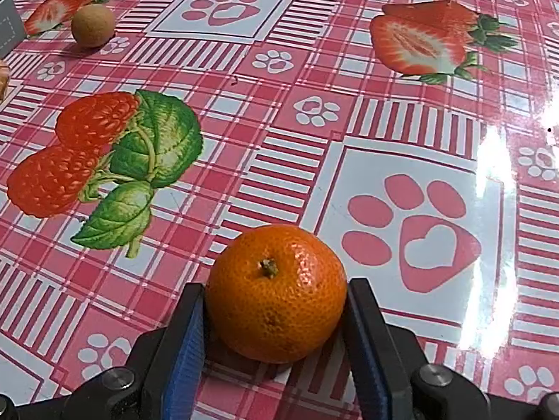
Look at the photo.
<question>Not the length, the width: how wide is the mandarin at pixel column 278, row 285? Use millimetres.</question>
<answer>Around 35 mm.</answer>
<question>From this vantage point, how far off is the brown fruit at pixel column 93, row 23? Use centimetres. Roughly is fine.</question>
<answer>Around 22 cm.</answer>
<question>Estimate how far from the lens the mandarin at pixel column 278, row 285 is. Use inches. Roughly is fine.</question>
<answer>Around 4 in.</answer>
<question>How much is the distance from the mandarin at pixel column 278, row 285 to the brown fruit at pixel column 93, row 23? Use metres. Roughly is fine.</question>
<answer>Around 0.19 m.</answer>
